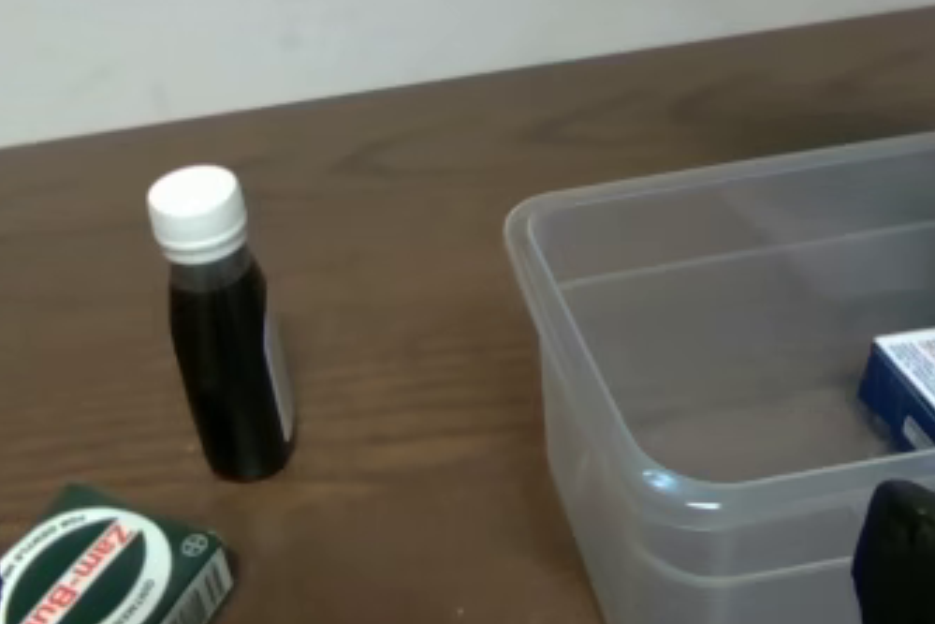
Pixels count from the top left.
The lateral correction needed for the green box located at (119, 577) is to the left.
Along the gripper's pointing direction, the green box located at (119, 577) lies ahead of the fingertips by one hundred twenty-three millimetres.
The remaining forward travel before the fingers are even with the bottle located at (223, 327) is one hundred eighty-one millimetres.
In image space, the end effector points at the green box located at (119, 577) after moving down.
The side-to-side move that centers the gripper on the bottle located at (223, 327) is fifty-nine millimetres to the left.
